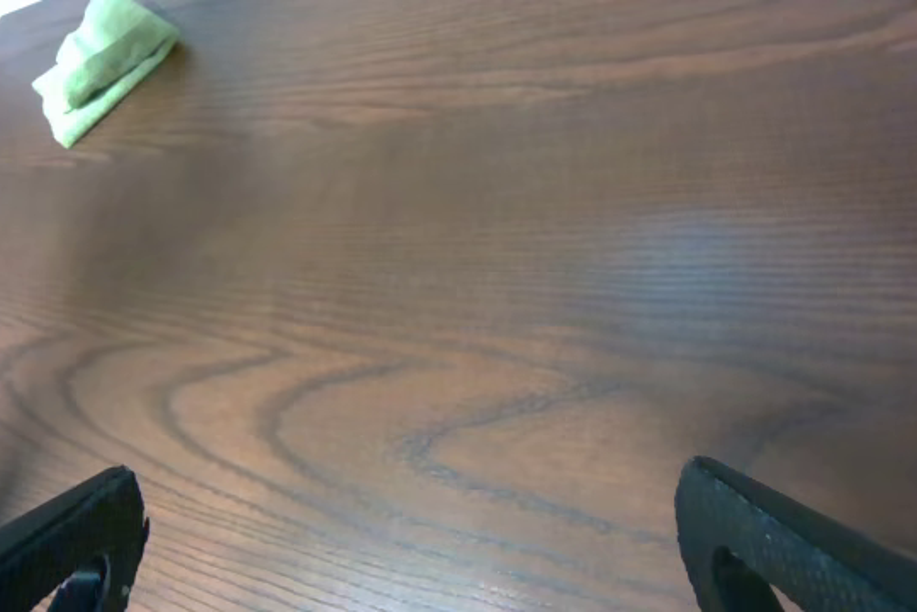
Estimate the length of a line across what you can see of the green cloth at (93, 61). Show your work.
Actual size ≈ 8.6 cm
Edges: (67, 35), (124, 93)
Apparent size = √((124 - 67)² + (93 - 35)²) = 81 px
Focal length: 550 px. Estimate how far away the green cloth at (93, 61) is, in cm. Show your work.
Depth = focal length · actual size / apparent size = 550 · 8.6 / 81 = 58.4 cm
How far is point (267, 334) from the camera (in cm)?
35.5
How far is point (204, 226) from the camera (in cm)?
42.8
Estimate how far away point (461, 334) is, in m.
0.297
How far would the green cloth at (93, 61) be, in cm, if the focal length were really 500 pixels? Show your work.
Depth = focal length · actual size / apparent size = 500 · 8.6 / 81 = 53.1 cm
